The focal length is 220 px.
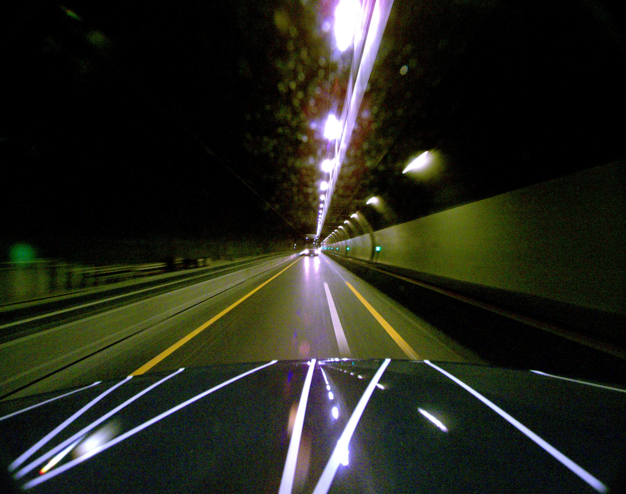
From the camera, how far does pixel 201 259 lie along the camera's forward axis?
18.8 m

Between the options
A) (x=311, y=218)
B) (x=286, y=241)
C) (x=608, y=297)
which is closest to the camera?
(x=608, y=297)

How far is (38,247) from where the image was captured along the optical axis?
8580mm

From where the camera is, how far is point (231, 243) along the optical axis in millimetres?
27780

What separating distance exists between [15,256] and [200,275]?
23.3 ft

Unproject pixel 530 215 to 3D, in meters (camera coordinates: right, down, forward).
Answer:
(5.94, -0.94, 6.03)

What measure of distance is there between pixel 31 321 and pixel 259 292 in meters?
5.83

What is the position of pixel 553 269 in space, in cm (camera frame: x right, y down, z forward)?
(604, 50, 554)

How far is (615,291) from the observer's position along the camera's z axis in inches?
172

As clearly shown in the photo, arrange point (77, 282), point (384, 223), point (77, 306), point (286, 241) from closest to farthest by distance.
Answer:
1. point (77, 306)
2. point (77, 282)
3. point (384, 223)
4. point (286, 241)

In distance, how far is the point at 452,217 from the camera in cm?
932

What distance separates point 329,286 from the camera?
9.31 meters

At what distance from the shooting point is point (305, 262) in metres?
23.1

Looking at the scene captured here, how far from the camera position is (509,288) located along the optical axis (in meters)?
6.61

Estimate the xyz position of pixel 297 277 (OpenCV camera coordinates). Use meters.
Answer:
(-0.89, 1.54, 11.95)

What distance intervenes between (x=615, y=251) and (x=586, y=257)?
0.50m

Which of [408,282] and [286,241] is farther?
[286,241]

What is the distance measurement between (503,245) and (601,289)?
2.66 m

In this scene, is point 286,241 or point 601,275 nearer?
point 601,275

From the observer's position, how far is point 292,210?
38.0m

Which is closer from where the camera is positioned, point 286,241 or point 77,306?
point 77,306

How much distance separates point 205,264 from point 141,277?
7032 mm

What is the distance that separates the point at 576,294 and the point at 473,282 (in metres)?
3.22
